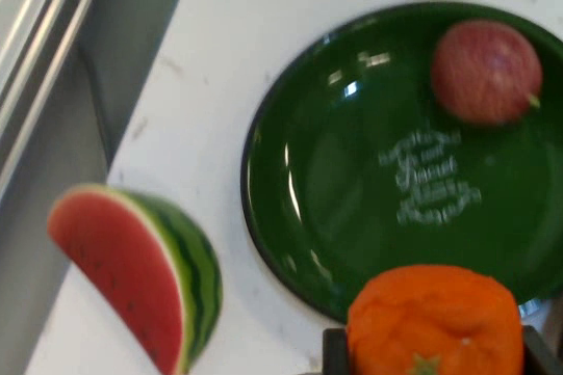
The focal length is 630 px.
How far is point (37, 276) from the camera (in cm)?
65.8
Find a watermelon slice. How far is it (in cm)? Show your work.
Location: (137, 274)
Opposite edges: (85, 184), (209, 336)
Span in the image = sqrt((209 - 85)**2 + (336 - 184)**2) = 196 px
Actual span ~ 12.3 cm
Distance from the camera = focal length * actual span / span in the image = 630 * 12.3 / 196 = 39.5 cm
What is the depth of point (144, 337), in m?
0.393
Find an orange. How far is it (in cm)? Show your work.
Location: (437, 358)
Opposite edges: (350, 360), (523, 360)
Span in the image = 523 - 350 = 173 px
Actual span ~ 4.4 cm
Distance from the camera = focal length * actual span / span in the image = 630 * 4.4 / 173 = 16.0 cm
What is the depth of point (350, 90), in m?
0.427
